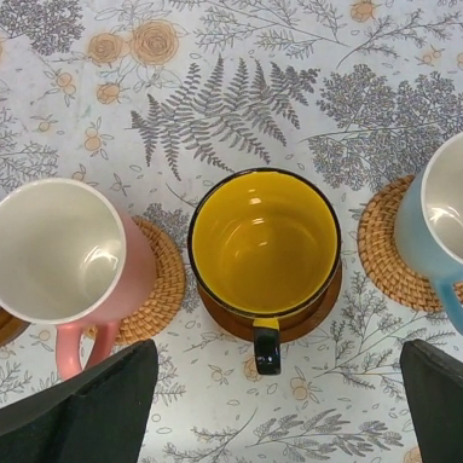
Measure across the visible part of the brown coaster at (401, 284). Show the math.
Actual size ≈ 9.0 cm
Edges: (381, 191), (406, 305)
Apparent size = √((406 − 381)² + (305 − 191)²) = 117 px
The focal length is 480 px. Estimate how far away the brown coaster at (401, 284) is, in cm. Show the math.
Distance from the camera = focal length × actual size / apparent size = 480 × 9.0 / 117 = 36.9 cm
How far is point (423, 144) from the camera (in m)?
0.38
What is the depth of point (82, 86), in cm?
38.3
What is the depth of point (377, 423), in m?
0.35
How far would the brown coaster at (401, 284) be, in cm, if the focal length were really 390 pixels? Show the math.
Distance from the camera = focal length × actual size / apparent size = 390 × 9.0 / 117 = 30.0 cm
